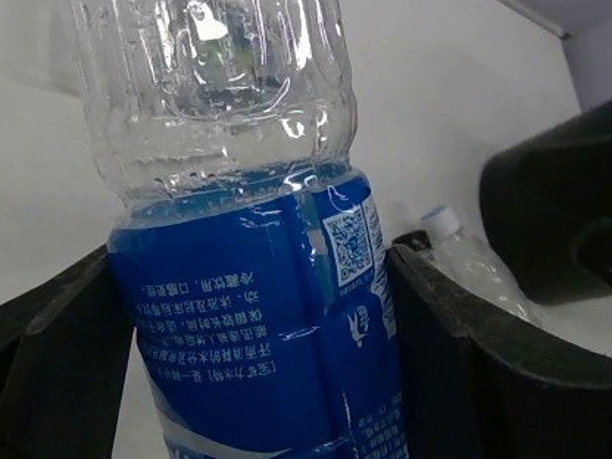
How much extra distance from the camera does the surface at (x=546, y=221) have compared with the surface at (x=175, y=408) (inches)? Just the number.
16.6
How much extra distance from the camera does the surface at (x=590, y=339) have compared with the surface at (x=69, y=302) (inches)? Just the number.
21.7
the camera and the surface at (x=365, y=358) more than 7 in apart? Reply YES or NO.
NO
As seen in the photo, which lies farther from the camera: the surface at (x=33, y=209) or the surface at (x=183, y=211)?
surface at (x=33, y=209)
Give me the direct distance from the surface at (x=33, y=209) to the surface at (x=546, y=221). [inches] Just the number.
17.3
